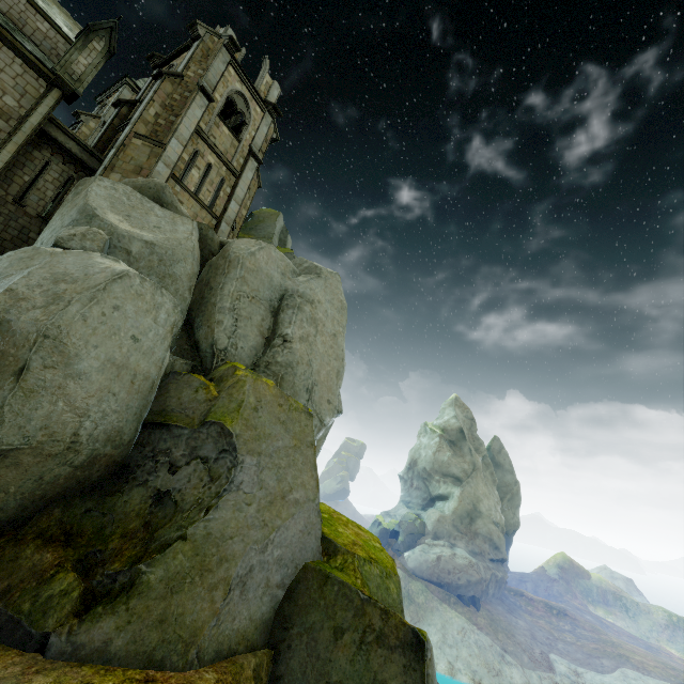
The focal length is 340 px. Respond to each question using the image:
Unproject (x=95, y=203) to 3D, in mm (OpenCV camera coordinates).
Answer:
(-8154, -4581, 11320)

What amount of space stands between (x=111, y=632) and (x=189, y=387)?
5.72 meters

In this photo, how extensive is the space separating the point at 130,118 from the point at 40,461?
20045 mm

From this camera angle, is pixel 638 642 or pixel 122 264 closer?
pixel 122 264

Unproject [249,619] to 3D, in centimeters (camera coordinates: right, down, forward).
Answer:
(-208, 625, 770)

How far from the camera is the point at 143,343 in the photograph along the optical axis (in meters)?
9.07

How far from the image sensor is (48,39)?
17.0 metres

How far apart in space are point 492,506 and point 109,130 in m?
59.8

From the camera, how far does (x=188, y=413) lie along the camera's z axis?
32.2 ft

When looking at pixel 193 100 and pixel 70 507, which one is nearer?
pixel 70 507

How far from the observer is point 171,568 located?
23.6 feet

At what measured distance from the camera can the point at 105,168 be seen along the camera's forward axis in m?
15.6

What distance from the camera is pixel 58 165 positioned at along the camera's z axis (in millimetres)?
15297

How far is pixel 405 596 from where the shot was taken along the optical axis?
38.6 meters

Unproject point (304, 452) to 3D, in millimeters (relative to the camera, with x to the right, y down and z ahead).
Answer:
(-1185, 3454, 10680)

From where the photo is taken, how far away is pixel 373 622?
8141 millimetres

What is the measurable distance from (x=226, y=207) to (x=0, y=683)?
1995 cm

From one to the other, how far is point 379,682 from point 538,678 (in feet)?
128

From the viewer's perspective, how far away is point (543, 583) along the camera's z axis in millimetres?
57531

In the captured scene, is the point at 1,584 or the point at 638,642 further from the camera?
the point at 638,642

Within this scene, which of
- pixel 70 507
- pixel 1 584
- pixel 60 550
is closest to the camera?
pixel 1 584

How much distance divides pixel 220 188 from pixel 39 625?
65.8ft

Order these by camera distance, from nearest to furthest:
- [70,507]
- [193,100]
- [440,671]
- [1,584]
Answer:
1. [1,584]
2. [70,507]
3. [193,100]
4. [440,671]
